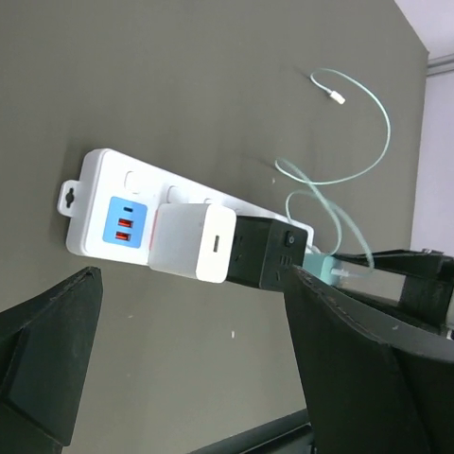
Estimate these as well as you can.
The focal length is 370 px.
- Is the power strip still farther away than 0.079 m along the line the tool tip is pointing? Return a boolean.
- True
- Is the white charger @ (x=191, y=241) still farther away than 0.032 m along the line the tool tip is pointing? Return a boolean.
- True
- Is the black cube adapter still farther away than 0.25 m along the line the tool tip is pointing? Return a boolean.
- False
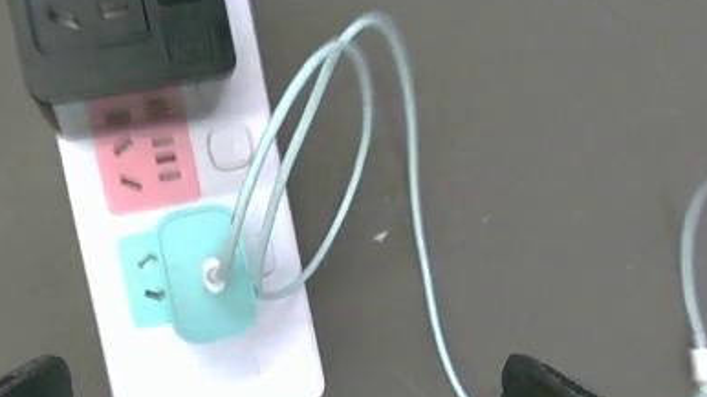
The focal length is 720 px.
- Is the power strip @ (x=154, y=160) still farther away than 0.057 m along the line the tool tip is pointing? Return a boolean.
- True
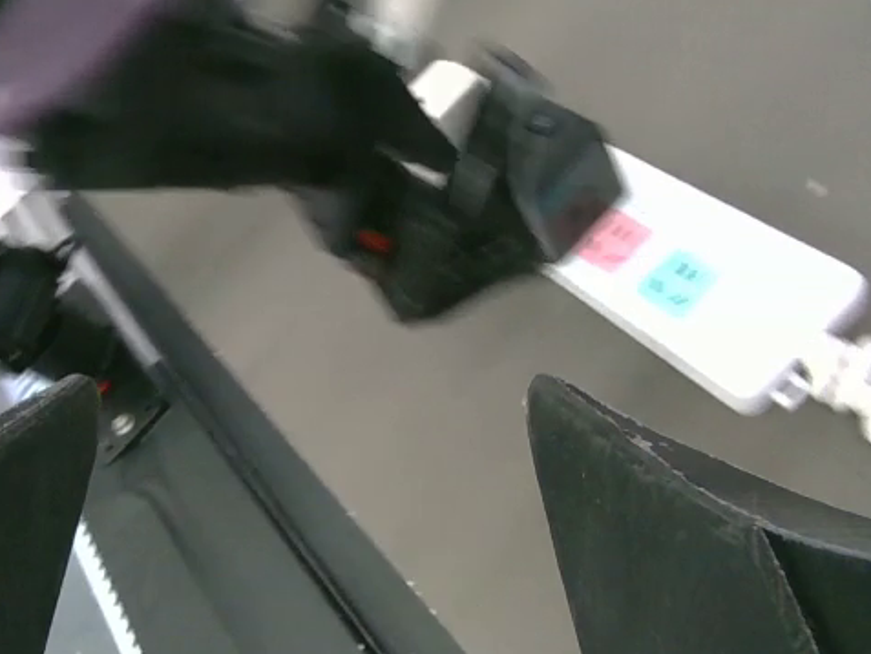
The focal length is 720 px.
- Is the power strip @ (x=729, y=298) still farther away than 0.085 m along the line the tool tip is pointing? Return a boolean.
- True
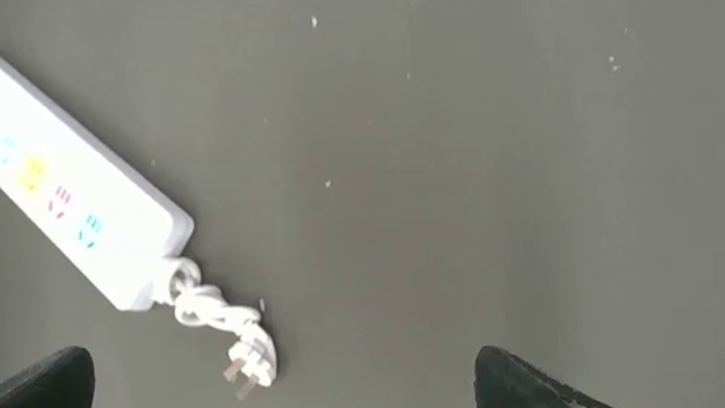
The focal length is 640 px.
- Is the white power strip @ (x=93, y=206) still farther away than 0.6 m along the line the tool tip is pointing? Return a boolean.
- False
